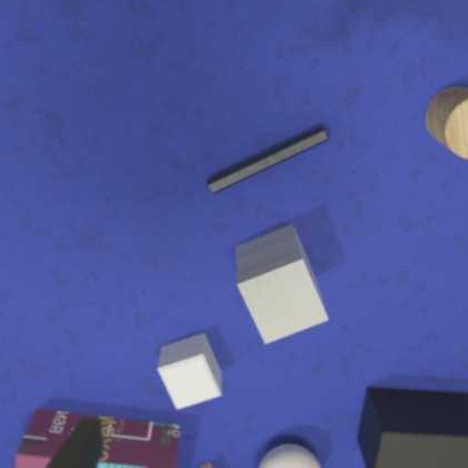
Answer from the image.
Could you tell me the side and height adjustment to line the gripper up with the driver bit located at [267, 159]? Measure in mm. A rough figure will do. To point right at the driver bit located at [267, 159], I need to shift 9 millimeters to the left and 1 millimeter up.
To aim the TCP right at the cylinder located at [466, 122], is that up or down in the image? Pointing the TCP at the cylinder located at [466, 122] means moving it in the image up.
Current distance from fingertips to the block located at [189, 371]? Measure in mm. A rough figure will do. The Euclidean distance from the gripper fingertips to the block located at [189, 371] is 222 millimeters.
Determine whether the block located at [442, 430] is within 100 millimeters of the end-effector fingertips. no
